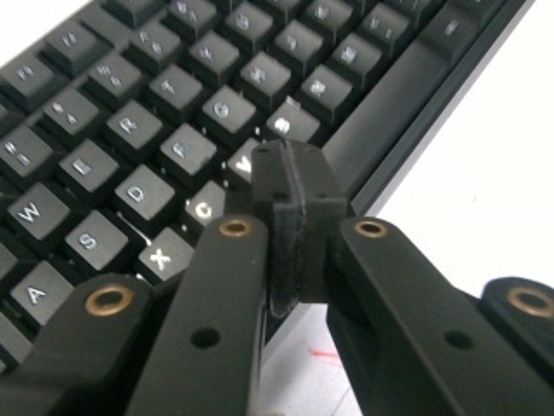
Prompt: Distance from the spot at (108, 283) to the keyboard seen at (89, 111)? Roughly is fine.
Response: About 3 in.

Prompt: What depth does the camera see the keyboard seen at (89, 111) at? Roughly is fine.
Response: About 5 in.

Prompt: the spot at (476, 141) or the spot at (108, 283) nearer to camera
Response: The spot at (108, 283).

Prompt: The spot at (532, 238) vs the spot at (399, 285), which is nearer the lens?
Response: The spot at (399, 285).

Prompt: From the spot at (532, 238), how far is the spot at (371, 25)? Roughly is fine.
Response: About 4 in.

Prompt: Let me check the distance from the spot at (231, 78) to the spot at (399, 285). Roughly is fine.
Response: About 4 in.

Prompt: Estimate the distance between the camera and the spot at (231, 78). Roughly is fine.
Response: About 5 in.

